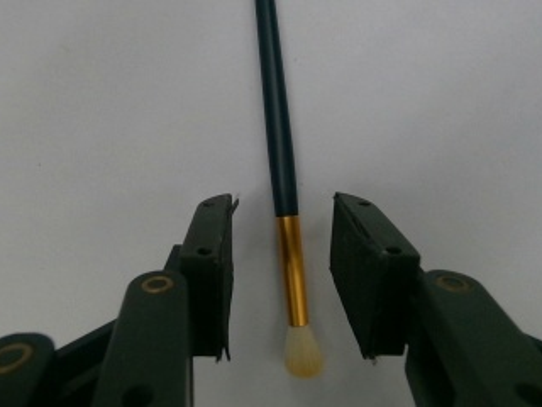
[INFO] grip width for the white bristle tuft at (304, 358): 1.1 centimetres
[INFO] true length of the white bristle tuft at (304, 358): 1.7 centimetres
